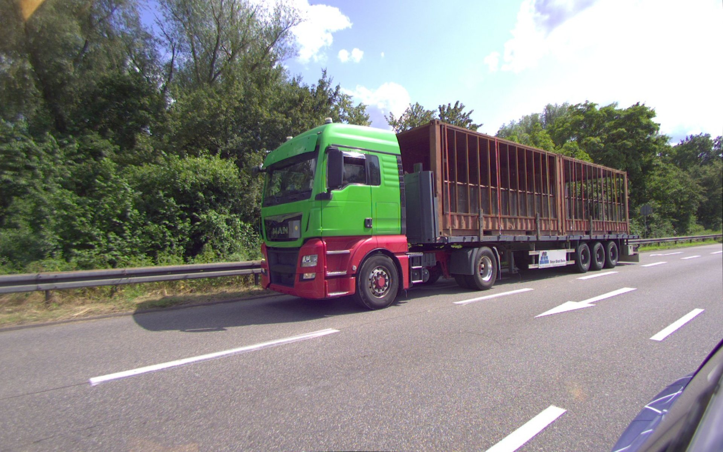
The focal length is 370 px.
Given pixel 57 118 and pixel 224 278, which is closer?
pixel 224 278

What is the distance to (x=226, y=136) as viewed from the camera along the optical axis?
16.6m

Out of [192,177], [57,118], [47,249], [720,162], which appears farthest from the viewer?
[720,162]

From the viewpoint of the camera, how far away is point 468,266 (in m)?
9.16

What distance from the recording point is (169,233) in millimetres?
11270

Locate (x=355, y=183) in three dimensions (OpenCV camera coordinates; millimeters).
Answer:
(-27, -676, 6925)

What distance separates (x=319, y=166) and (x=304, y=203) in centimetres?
72

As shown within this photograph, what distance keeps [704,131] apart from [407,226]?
229ft

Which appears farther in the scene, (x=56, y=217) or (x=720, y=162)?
(x=720, y=162)

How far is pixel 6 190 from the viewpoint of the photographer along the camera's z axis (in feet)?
54.0

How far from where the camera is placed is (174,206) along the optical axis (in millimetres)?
11831

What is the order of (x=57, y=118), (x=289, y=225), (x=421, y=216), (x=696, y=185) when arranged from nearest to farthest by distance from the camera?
1. (x=289, y=225)
2. (x=421, y=216)
3. (x=57, y=118)
4. (x=696, y=185)

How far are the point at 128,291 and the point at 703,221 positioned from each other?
64.0 m

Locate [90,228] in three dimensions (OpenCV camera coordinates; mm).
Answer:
(-7232, 165, 10165)

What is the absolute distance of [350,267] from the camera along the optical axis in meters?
6.82

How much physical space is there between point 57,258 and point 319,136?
6.55 metres

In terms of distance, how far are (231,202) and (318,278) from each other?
322 inches

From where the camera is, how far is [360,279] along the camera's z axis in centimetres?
705

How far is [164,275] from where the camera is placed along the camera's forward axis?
26.1ft

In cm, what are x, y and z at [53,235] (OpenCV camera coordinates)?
(-795, 36, 981)

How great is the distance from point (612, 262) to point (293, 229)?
13323 mm

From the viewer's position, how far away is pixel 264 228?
8.17 meters

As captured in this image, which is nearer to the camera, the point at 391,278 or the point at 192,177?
the point at 391,278
